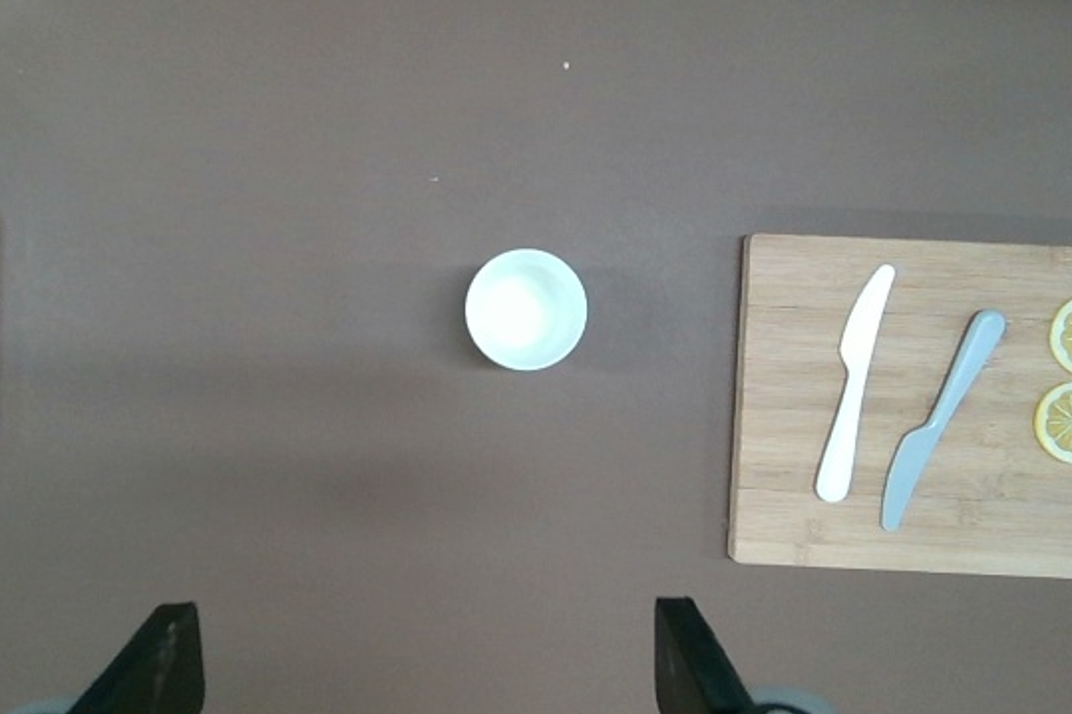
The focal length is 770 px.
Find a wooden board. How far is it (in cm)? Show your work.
Pixel: (997, 508)
Endpoints: (918, 570), (933, 242)
Span in pixels = √((933 − 918)² + (570 − 242)²) = 328 px
Physical span ≈ 23.6 cm
Depth = focal length × physical span ÷ span in pixels = 770 × 23.6 ÷ 328 = 55.4 cm
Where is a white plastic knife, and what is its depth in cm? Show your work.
Pixel: (868, 309)
Endpoints: (826, 500), (875, 271)
Span in pixels = √((875 − 826)² + (500 − 271)²) = 234 px
Physical span ≈ 16.7 cm
Depth = focal length × physical span ÷ span in pixels = 770 × 16.7 ÷ 234 = 55.0 cm
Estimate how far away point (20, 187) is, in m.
0.570
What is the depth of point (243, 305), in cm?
56.8
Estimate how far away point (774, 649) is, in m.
0.564
